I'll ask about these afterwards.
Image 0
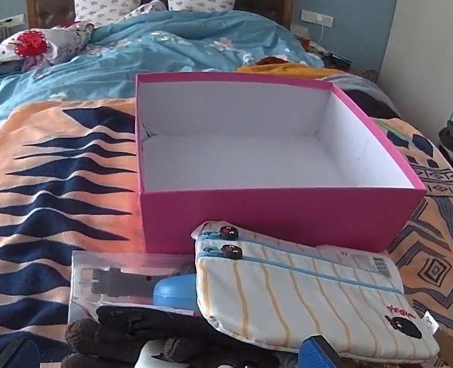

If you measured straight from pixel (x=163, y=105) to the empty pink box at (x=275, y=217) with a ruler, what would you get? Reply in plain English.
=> Around 25.2 cm, point to point.
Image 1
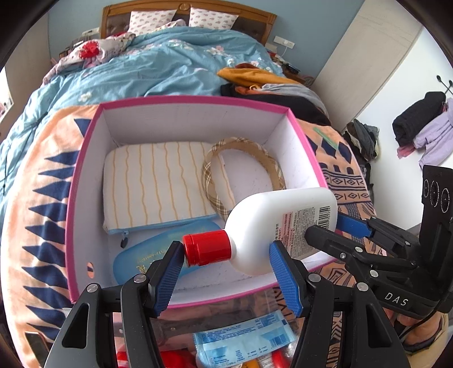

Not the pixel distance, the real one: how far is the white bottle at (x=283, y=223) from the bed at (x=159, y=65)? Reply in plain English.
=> Just about 83.9 cm.
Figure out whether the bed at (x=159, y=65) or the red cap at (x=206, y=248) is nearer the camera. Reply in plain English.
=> The red cap is nearer the lens.
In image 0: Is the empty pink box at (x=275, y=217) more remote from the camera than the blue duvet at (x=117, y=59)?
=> no
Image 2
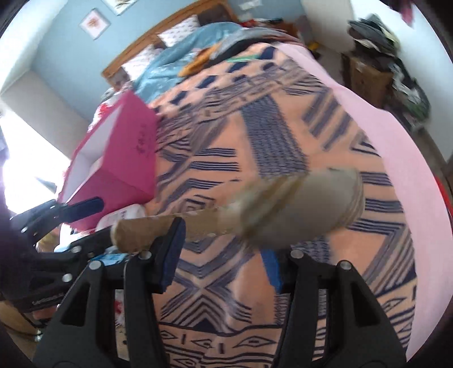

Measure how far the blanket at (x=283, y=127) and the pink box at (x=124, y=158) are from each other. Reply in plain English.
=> Around 23.5 cm, point to point.
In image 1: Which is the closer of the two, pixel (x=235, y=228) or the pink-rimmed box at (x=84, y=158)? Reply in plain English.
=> Pixel (x=235, y=228) is closer.
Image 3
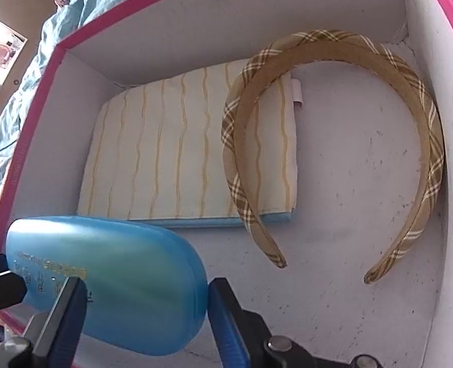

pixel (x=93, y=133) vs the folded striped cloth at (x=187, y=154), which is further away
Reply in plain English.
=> Pixel (x=93, y=133), it's more distant.
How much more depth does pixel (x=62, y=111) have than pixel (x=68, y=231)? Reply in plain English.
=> My estimate is 12.2 cm.
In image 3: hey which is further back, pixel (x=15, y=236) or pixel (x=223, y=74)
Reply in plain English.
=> Pixel (x=223, y=74) is further away.
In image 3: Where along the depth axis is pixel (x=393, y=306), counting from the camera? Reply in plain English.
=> Pixel (x=393, y=306) sits about 14.8 cm away.
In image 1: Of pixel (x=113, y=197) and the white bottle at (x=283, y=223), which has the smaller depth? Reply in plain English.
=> That's the white bottle at (x=283, y=223).
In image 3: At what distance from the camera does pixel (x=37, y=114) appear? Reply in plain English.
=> Roughly 22.5 cm.
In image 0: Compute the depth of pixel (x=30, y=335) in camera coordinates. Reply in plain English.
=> It's about 21.5 cm away.
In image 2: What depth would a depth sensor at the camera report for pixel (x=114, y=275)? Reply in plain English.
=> It's roughly 6.2 cm from the lens.
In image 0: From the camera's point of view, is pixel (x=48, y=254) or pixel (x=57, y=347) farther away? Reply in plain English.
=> Probably pixel (x=48, y=254).
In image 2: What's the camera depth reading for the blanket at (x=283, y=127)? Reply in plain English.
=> Roughly 21.2 cm.
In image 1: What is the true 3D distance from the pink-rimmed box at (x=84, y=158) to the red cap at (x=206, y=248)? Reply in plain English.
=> My estimate is 17.1 cm.
